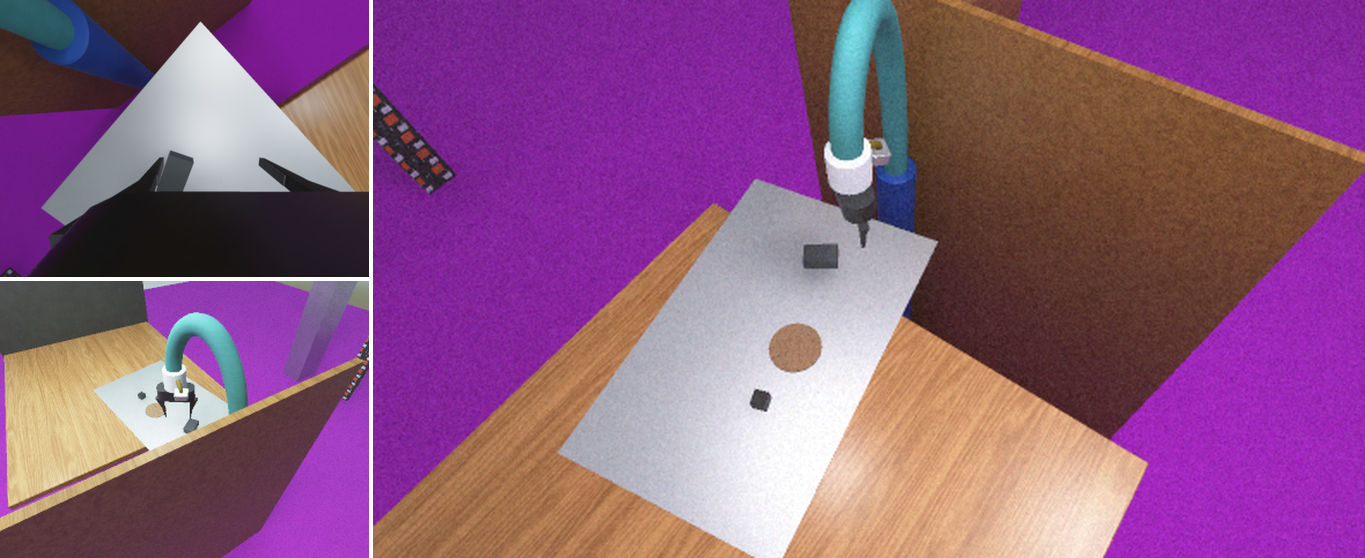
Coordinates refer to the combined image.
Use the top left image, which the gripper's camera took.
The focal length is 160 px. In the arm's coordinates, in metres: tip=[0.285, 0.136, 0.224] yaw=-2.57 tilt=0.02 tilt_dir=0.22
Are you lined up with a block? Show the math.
Block: pixel (175, 172)
Spot straight below the gripper: (199, 134)
Gap right in the picture ≈ -0.040 m
Gap up in the picture ≈ -0.060 m
Picture right, in the arm's axes = (cos(yaw), sin(yaw)) = (cos(-2.57), sin(-2.57)) = (-0.841, -0.541)
Picture up, in the arm's axes = (-sin(yaw), cos(yaw)) = (0.541, -0.841)
Move = gap right × picture right + gap up × picture up = -0.040 × (-0.841, -0.541) + (-0.060) × (0.541, -0.841) = (0.001, 0.072) m
Target = tip + move = (0.285, 0.136) + (0.001, 0.072) = (0.286, 0.208) m
Distance to move = √(0.001² + 0.072²) = 0.072 m
Lined up (within 0.02 m)? 0.072 ≥ 0.02, so no
